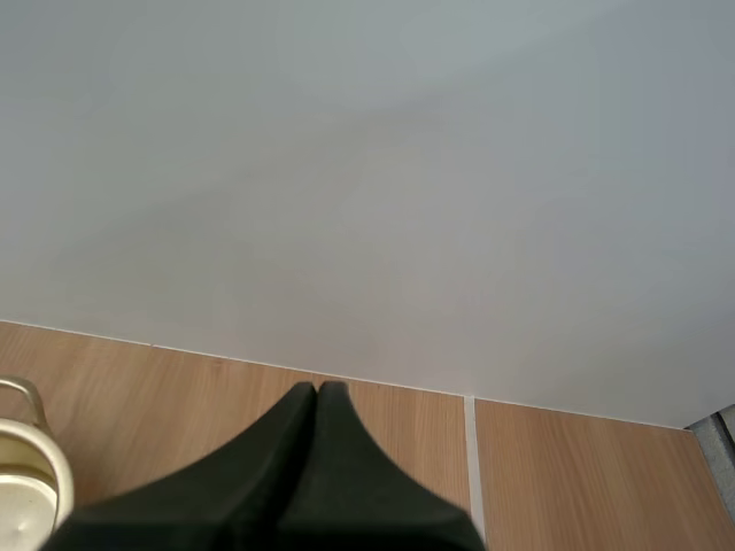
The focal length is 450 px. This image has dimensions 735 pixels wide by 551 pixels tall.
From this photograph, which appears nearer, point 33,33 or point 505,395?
point 33,33

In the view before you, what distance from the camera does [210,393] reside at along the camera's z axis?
0.46m

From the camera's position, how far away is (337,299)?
381 mm

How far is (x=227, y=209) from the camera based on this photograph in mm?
308

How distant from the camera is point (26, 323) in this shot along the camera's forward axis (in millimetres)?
469

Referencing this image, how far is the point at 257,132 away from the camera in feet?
0.84

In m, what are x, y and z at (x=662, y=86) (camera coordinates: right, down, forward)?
(0.141, -0.094, 0.213)

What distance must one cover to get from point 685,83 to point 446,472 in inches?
14.76

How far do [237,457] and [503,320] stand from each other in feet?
1.11

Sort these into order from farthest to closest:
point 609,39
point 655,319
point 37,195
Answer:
1. point 655,319
2. point 37,195
3. point 609,39

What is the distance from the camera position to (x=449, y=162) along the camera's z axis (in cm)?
26.0

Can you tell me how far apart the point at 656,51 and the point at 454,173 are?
4.38 inches

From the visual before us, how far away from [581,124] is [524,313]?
17.8 cm

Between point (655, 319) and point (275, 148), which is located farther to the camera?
point (655, 319)

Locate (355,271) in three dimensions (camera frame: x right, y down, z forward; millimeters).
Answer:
(-12, -7, 349)

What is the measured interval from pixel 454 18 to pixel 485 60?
2.5cm

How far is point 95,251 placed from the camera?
0.36 metres

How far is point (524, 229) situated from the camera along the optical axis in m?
0.29

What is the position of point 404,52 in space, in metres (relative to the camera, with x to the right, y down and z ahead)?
(0.016, -0.110, 0.212)

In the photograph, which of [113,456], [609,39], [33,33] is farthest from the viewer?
[113,456]

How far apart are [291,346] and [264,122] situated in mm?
256

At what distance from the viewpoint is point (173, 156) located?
0.905 ft

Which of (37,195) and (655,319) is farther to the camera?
(655,319)
